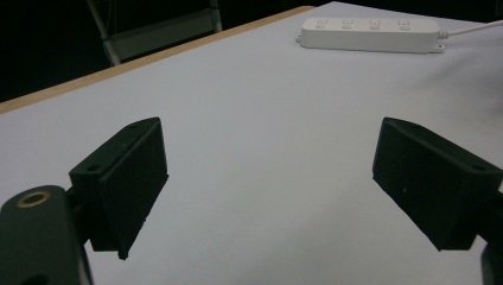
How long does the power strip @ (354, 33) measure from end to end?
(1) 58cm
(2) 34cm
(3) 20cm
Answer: 3
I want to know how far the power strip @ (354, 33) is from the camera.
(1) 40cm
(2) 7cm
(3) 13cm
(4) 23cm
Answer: 1
